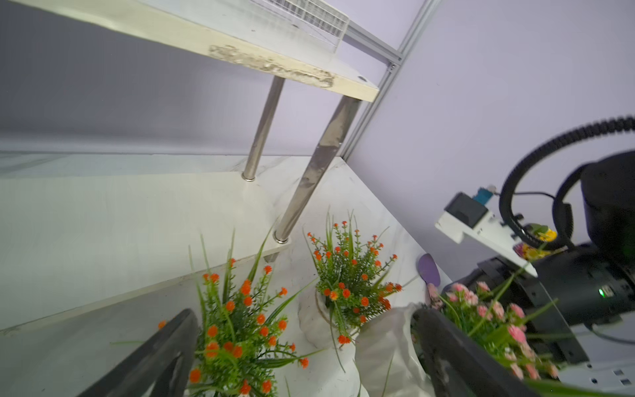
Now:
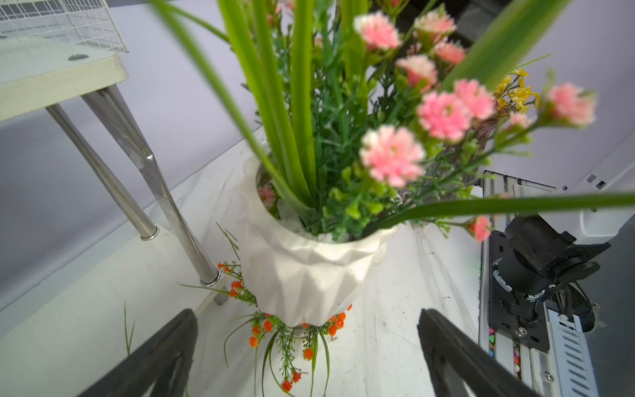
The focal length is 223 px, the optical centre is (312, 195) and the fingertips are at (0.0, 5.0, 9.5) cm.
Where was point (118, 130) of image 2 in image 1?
[340, 119]
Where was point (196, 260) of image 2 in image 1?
[285, 222]
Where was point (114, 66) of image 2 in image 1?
[375, 94]
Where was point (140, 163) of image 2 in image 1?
[326, 142]
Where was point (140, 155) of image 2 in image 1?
[334, 138]
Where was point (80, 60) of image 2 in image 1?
[365, 82]
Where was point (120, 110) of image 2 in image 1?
[352, 111]
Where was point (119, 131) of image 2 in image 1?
[340, 120]
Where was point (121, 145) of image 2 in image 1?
[329, 125]
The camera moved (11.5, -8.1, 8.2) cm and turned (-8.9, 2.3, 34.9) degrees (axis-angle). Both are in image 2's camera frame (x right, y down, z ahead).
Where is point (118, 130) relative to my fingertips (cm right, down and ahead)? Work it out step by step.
Match in image 1: (340, 119)
Lens distortion: small
Without the rotation = (340, 119) rotated by (8.9, -2.3, -34.9) degrees = (271, 80)
Disparity in x = 271 − 118 = 153 px
Pixels from centre = 271 − 312 = -41 px
Depth = (focal length × move right − pixels from centre × move ahead) ÷ disparity = (223 × 11.5 − (-41) × 8.2) ÷ 153 = (2564.5 − (-336.2)) ÷ 153 = 2900.7 ÷ 153 = 19.0 cm
Right of the camera ≈ -16.6 cm
Down from the camera ≈ -5.2 cm
Offset = (right, down, depth) − fingertips = (-16.6, -5.2, 19.0) − (0.0, 5.0, 9.5) = (-16.6, -10.2, 9.5) cm
Between the fingers? no
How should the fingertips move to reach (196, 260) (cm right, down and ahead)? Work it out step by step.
Match in image 1: (285, 222)
Lens distortion: small
Without the rotation = (285, 222) rotated by (8.9, -2.3, -34.9) degrees = (287, 202)
Disparity in x = 287 − 196 = 91 px
Pixels from centre = 287 − 312 = -25 px
Depth = (focal length × move right − pixels from centre × move ahead) ÷ disparity = (223 × 11.5 − (-25) × 8.2) ÷ 91 = (2564.5 − (-205)) ÷ 91 = 2769.5 ÷ 91 = 30.4 cm
Right of the camera ≈ -15.9 cm
Down from the camera ≈ 8.2 cm
Offset = (right, down, depth) − fingertips = (-15.9, 8.2, 30.4) − (0.0, 5.0, 9.5) = (-15.9, 3.2, 20.9) cm
Between the fingers? no
